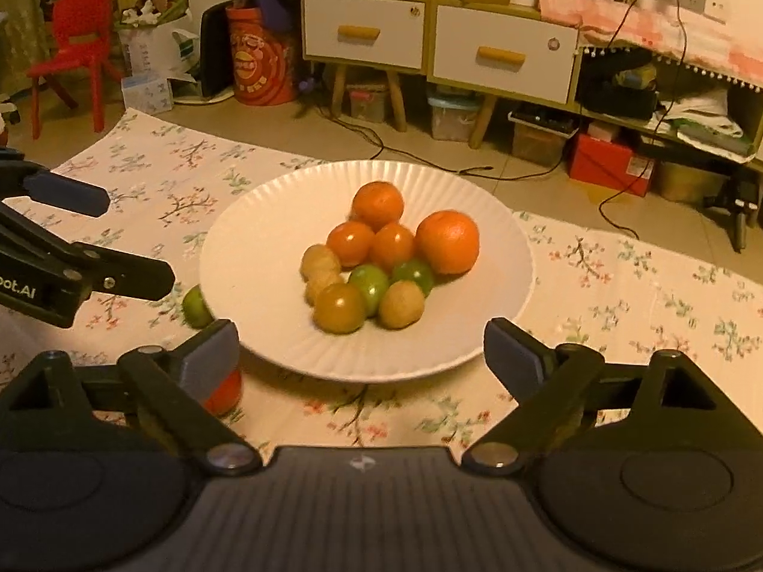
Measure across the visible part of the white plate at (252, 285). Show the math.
Physical size ≈ 20.1 cm
Edges: (200, 271), (533, 271)
Size in the image = 533 − 200 = 333 px
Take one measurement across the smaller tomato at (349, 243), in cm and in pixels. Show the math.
Physical size ≈ 3.0 cm
Edges: (335, 254), (370, 229)
Size in the image = √((370 − 335)² + (254 − 229)²) = 43 px
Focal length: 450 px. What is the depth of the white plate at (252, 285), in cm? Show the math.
Depth = focal length × physical size ÷ size in the image = 450 × 20.1 ÷ 333 = 27.2 cm
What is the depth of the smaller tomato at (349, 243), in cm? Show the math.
Depth = focal length × physical size ÷ size in the image = 450 × 3.0 ÷ 43 = 31.4 cm
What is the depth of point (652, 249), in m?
0.324
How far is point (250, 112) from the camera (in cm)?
142.7
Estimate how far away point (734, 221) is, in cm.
85.3
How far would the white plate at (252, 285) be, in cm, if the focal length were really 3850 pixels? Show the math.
Depth = focal length × physical size ÷ size in the image = 3850 × 20.1 ÷ 333 = 232.4 cm
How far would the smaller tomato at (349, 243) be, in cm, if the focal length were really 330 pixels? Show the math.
Depth = focal length × physical size ÷ size in the image = 330 × 3.0 ÷ 43 = 23.0 cm
